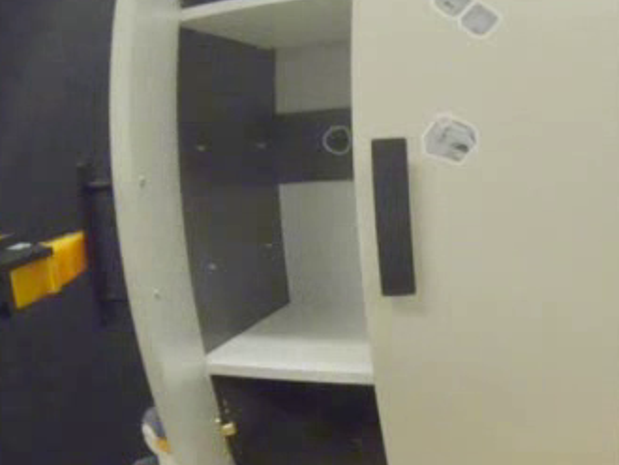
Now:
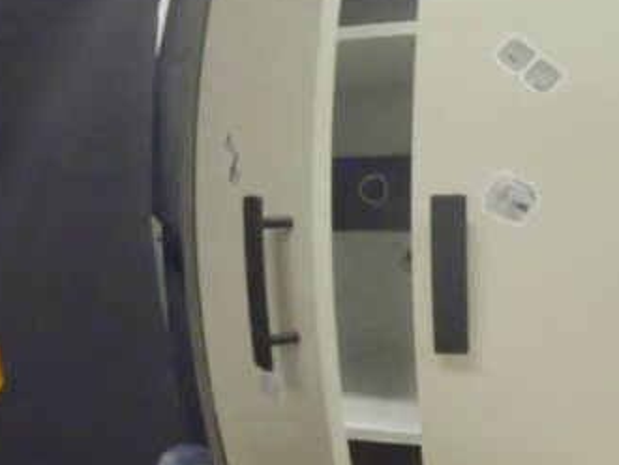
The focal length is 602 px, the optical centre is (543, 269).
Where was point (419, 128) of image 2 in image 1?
[357, 77]
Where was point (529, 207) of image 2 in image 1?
[469, 147]
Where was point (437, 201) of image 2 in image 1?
[378, 145]
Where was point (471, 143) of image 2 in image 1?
[410, 88]
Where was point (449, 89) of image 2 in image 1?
[386, 37]
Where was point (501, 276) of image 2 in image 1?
[444, 217]
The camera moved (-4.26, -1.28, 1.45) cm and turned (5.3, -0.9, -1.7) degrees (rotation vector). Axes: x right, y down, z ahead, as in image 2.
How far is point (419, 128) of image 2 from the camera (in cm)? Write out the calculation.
Match in image 1: (357, 77)
Lens distortion: too large to triangulate
Depth ≈ 49.3 cm
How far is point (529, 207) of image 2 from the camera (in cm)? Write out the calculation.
Match in image 1: (469, 147)
Lens distortion: too large to triangulate
Depth ≈ 51.5 cm
